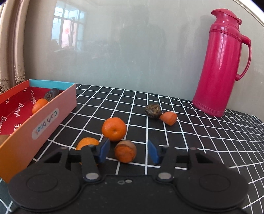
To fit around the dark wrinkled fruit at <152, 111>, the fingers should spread 0.039 metres.
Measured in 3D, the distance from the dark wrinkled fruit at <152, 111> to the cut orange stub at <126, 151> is 0.141 metres.
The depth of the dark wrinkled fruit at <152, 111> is 0.274 metres.
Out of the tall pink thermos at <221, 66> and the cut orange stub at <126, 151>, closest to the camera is the cut orange stub.
